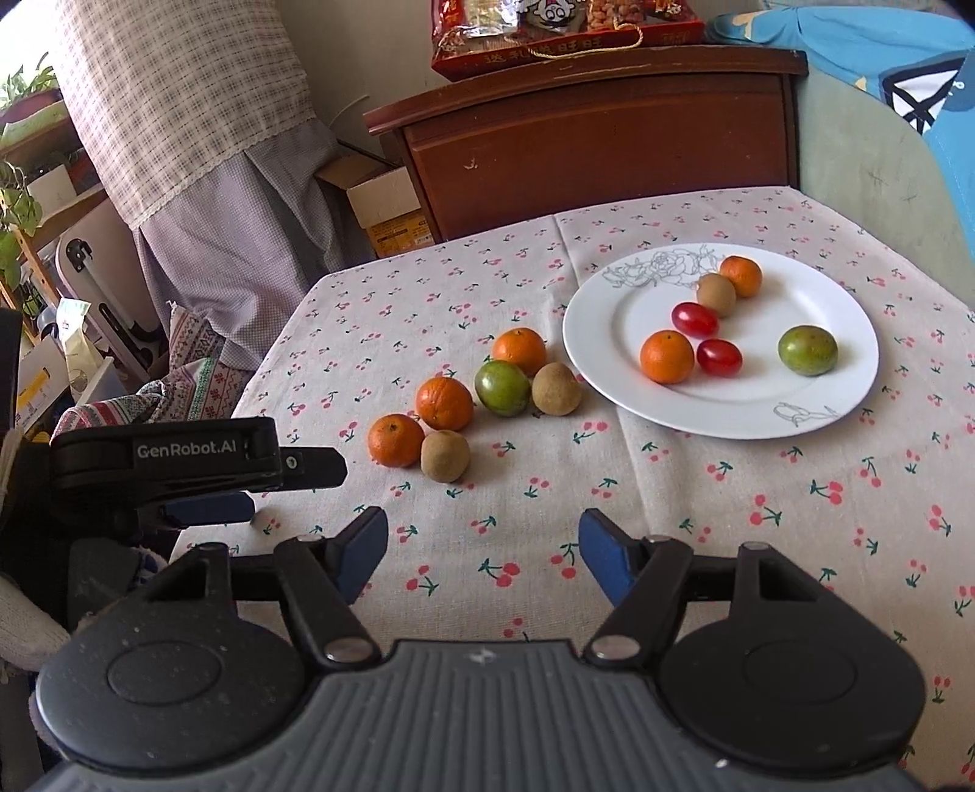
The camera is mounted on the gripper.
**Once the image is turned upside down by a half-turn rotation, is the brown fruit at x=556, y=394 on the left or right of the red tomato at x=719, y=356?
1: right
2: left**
1

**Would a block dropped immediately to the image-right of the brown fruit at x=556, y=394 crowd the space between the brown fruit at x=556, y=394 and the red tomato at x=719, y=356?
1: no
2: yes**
2

